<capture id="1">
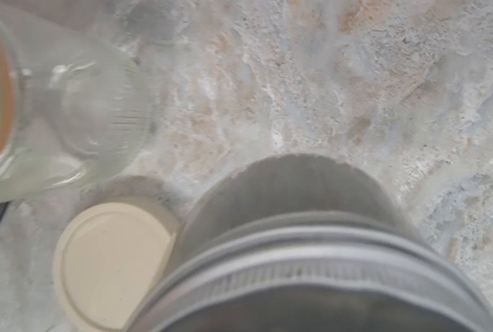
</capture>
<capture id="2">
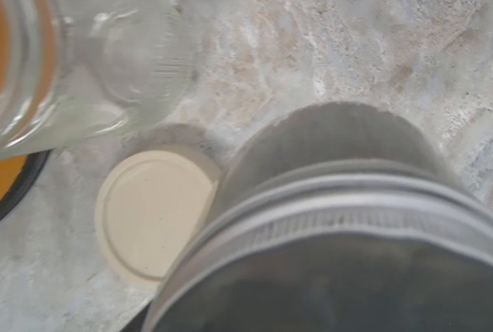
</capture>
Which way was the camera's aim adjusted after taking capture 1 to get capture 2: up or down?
Down.
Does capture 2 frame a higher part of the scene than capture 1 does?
No.
